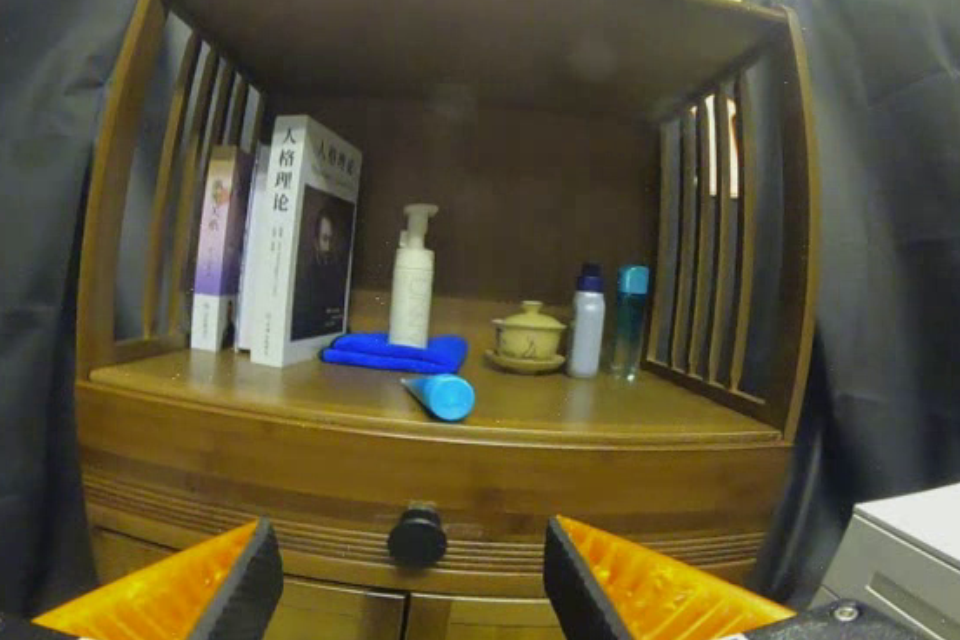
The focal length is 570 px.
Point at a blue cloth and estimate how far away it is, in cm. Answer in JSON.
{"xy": [360, 348], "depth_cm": 58.4}
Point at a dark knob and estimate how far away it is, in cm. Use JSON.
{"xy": [414, 540], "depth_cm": 31.2}
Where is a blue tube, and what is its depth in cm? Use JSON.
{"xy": [444, 392], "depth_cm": 37.0}
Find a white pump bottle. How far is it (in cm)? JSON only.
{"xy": [414, 261], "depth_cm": 63.0}
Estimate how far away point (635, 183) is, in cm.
71.3
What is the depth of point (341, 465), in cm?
35.4
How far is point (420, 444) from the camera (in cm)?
35.1
